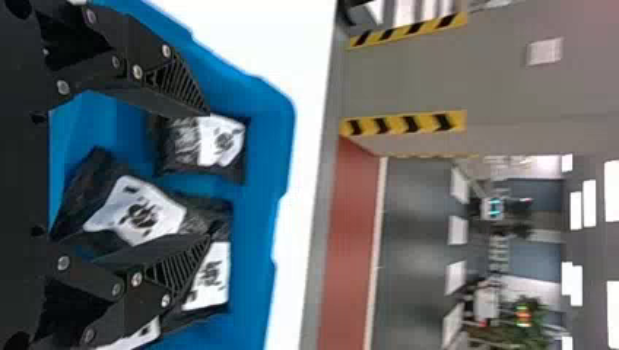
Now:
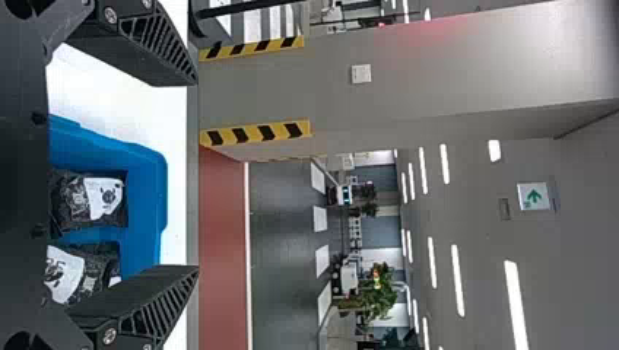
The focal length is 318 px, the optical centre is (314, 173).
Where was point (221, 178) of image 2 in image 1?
[356, 171]
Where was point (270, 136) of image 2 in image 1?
[415, 128]
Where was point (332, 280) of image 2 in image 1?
[464, 302]
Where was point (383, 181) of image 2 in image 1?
[543, 199]
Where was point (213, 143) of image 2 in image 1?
[352, 133]
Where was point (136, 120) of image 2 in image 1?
[270, 67]
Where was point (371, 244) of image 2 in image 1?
[519, 271]
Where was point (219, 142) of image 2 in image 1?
[359, 131]
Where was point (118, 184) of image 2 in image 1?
[239, 130]
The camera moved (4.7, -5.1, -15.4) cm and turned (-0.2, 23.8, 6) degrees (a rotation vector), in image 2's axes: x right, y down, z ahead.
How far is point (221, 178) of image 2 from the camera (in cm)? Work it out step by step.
In image 1: (356, 171)
Lens distortion: small
With the camera's turn undone = (356, 171) rotated by (0.2, -23.8, -6) degrees = (221, 172)
Shift in y = 172 - 178 = -6 px, too small to triangulate
Depth: about 271.3 cm
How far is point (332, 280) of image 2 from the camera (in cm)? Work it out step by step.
In image 1: (464, 302)
Lens distortion: small
With the camera's turn undone = (464, 302) rotated by (0.2, -23.8, -6) degrees = (333, 279)
Shift in x = 333 - 332 = 1 px, too small to triangulate
Depth: about 851.3 cm
